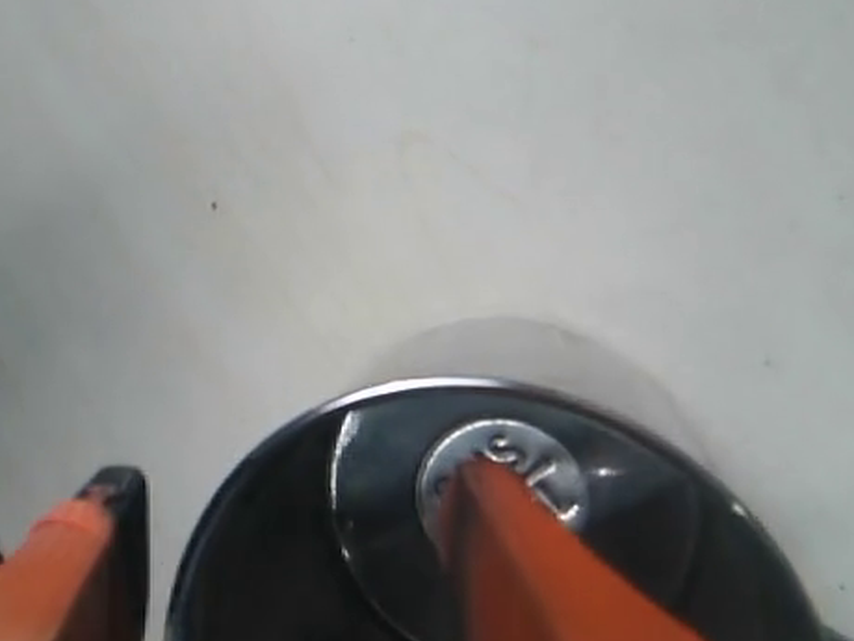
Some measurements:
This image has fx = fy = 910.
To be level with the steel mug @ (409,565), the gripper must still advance 0.06 m.
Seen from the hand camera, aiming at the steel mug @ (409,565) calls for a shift down.
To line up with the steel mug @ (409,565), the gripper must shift right.
